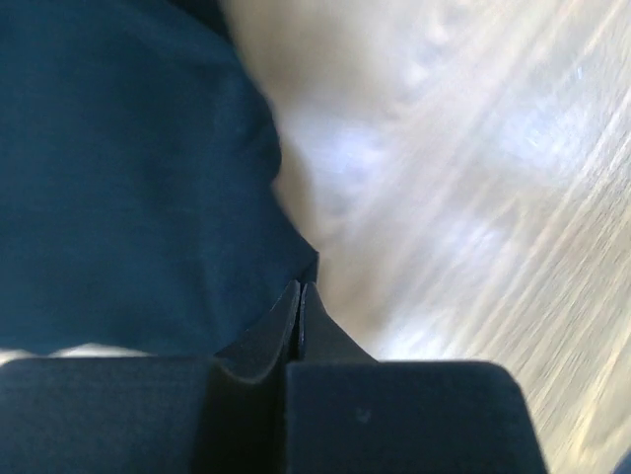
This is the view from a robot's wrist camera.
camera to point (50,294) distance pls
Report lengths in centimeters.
21.6 cm.
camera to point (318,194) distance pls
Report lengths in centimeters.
20.3 cm.
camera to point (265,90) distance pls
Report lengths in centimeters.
20.4 cm.
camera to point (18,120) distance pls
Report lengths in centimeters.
20.6 cm.
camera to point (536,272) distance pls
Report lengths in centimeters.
19.3 cm.
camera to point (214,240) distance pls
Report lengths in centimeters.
20.8 cm.
